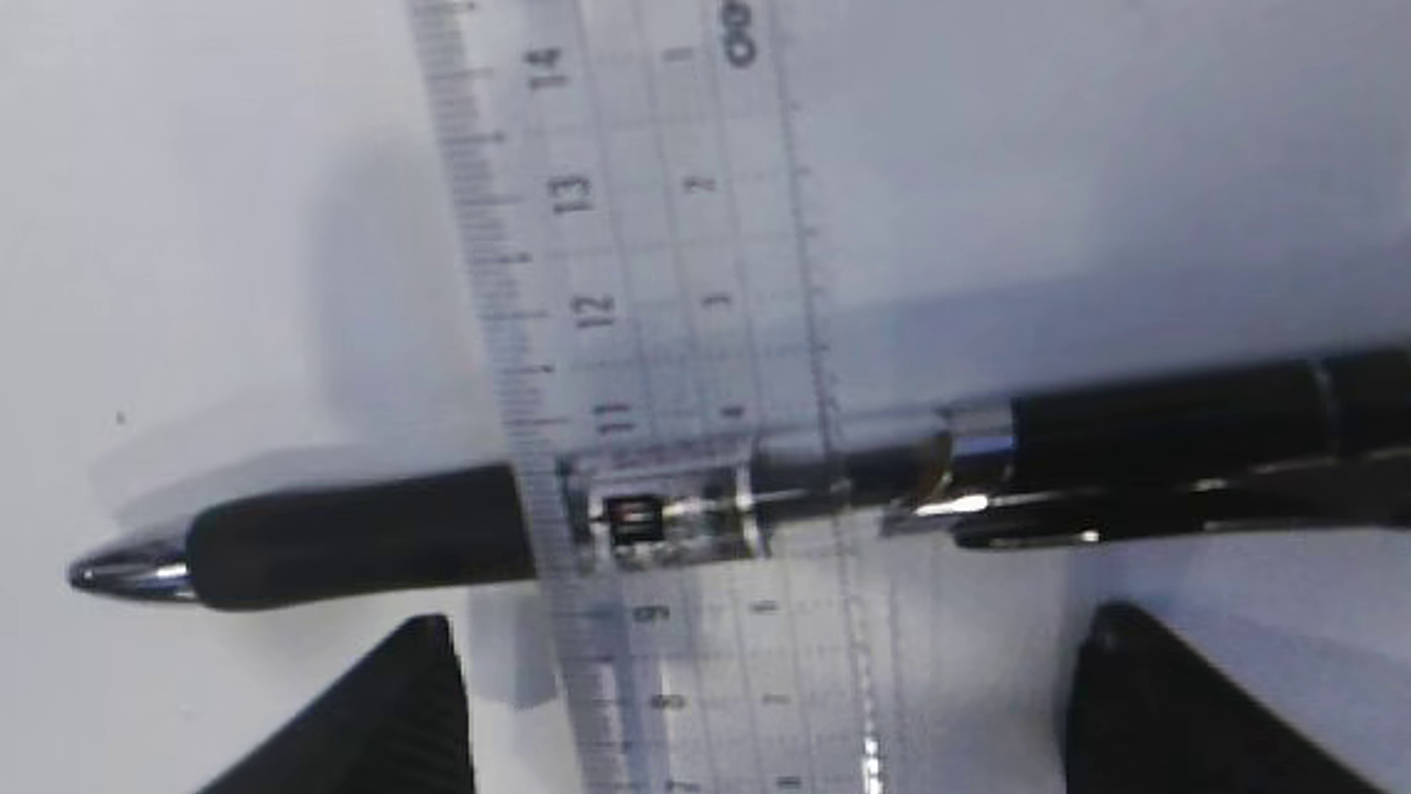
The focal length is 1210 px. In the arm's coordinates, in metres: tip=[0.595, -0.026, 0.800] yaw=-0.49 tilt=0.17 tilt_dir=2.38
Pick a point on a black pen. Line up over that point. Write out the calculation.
Black pen: pixel (1020, 465)
Going straight down, the gripper lands at: (764, 645)
Offset right in the picture ≈ 0.023 m
Offset up in the picture ≈ 0.023 m
Picture right, in the arm's axes = (cos(yaw), sin(yaw)) = (cos(-0.49), sin(-0.49)) = (0.882, -0.471)
Picture up, in the arm's axes = (-sin(yaw), cos(yaw)) = (0.471, 0.882)
Move = offset right * picture right + offset up * picture up = 0.023 * (0.882, -0.471) + 0.023 * (0.471, 0.882) = (0.031, 0.009) m
Goal = tip + move = (0.595, -0.026) + (0.031, 0.009) = (0.626, -0.017) m
Length of the move = sqrt(0.031^2 + 0.009^2) = 0.032 m
Lined up already (within 0.02 m)? 0.032 >= 0.02, so no
